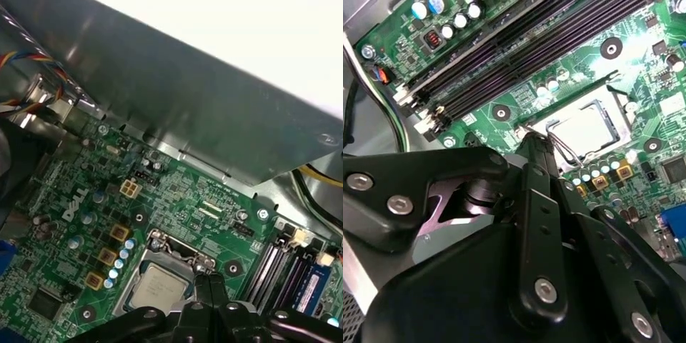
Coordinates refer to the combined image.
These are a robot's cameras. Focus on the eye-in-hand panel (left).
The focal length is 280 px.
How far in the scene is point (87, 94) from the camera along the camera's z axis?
0.20 m

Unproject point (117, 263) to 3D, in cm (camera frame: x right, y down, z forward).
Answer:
(-3.7, 6.3, 19.5)

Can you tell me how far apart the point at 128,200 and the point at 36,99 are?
8.9 centimetres

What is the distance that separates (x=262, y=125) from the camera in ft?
0.30

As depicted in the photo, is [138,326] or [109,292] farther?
[109,292]

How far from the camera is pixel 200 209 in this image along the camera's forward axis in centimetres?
20.3

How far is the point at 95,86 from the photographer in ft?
0.53

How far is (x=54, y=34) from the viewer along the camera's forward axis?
115 millimetres

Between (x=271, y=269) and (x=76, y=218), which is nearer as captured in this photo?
(x=271, y=269)

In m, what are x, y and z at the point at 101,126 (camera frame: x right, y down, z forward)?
(-0.053, -0.034, 0.218)

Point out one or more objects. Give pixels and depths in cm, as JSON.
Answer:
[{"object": "green motherboard", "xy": [72, 236], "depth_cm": 21.0}, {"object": "silvery square cpu", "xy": [158, 287], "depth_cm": 19.2}]

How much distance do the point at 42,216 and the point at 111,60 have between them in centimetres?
13.9

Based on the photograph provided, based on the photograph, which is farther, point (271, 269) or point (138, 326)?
point (271, 269)

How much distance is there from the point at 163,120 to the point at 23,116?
0.10 m

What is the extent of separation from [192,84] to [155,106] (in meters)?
0.05

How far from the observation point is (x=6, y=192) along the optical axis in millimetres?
161

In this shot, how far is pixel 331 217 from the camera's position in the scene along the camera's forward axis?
0.624ft

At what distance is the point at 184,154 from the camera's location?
218 millimetres
